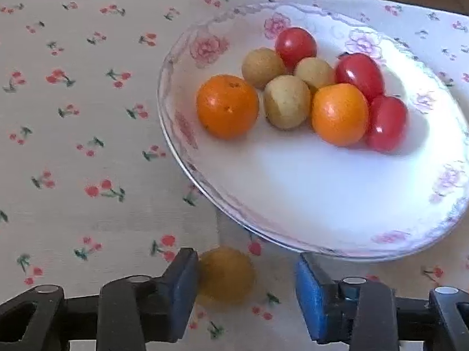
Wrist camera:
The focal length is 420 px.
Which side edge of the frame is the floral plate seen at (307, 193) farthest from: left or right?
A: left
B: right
A
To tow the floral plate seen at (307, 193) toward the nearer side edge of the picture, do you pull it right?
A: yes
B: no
A
